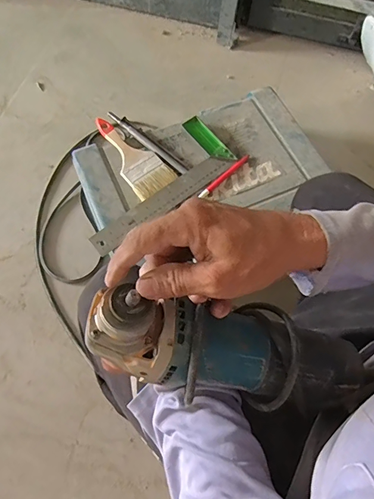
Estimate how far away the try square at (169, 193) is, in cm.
69.0
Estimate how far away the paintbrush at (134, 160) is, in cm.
70.5
